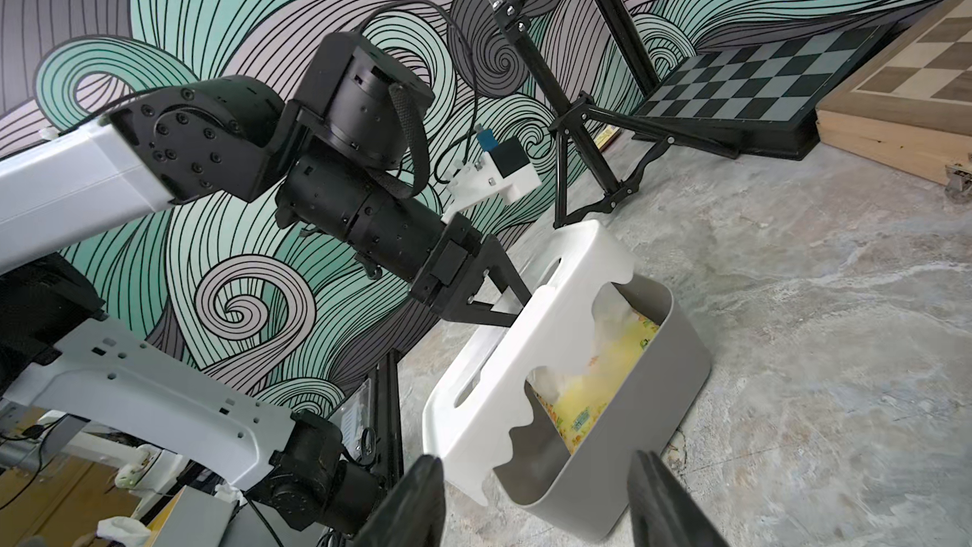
The side offset from the fingertips to the box located at [666, 392] works out to 4.0 in to the right.
Measured from the fingertips, the raised lid located at [507, 385] is 5.7 in away.
The approach depth from the fingertips to the box located at [666, 392] is about 5.7 in.
